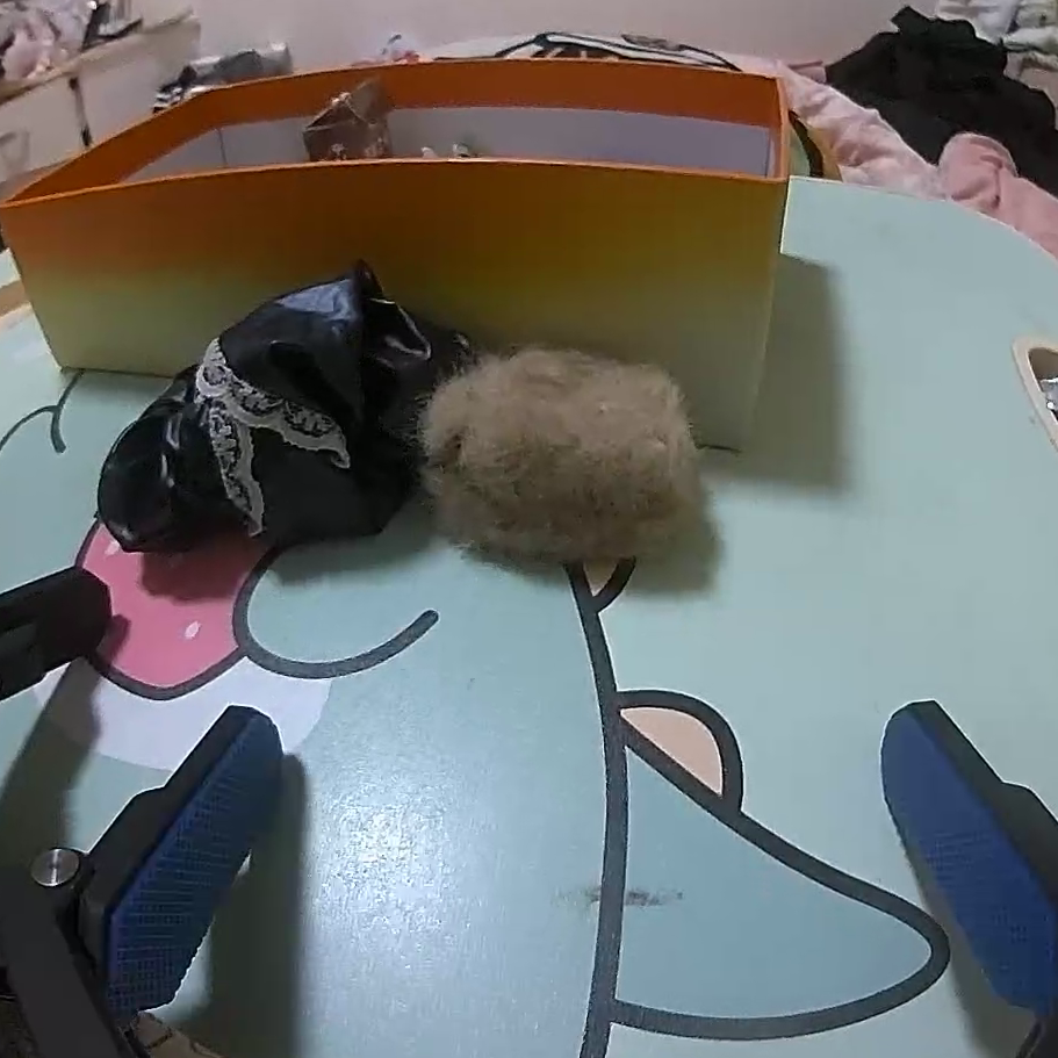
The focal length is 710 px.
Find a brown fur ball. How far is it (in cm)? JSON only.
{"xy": [553, 453], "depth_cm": 13.0}
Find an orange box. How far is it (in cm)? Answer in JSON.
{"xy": [617, 207], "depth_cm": 13.2}
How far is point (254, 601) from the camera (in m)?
0.138
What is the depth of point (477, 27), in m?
1.171
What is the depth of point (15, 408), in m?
0.195
